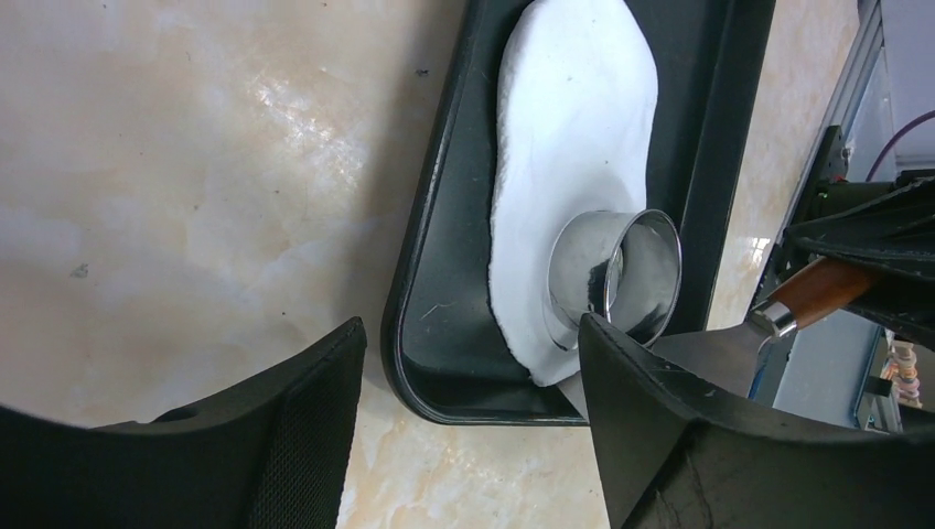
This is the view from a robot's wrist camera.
To tow the brown wooden handle over to the dough, which way should the robot drag it, left or right?

Left.

If I widen the canvas only on the side opposite where the brown wooden handle lies relative to the gripper, do I extend the right or left edge?

Left.

After rotating the image 180 degrees, would the brown wooden handle be shown lower than the dough?

No.

Scanning this photo from top to bottom, which of the dough or the brown wooden handle do you reach last?

The brown wooden handle.

